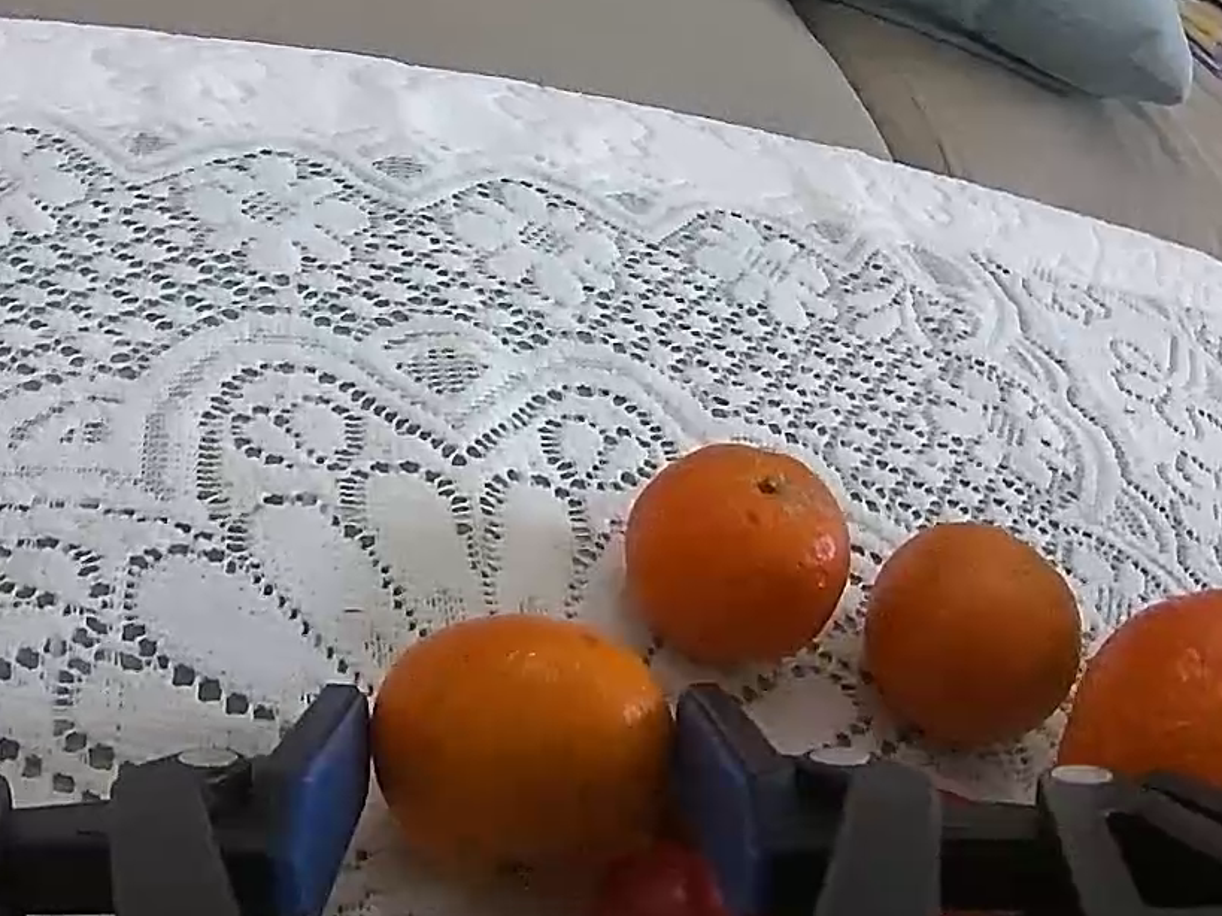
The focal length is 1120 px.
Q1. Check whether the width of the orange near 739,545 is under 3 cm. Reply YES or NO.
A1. NO

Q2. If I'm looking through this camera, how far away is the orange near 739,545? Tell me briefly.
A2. The orange near 739,545 is at a depth of 7.8 in.

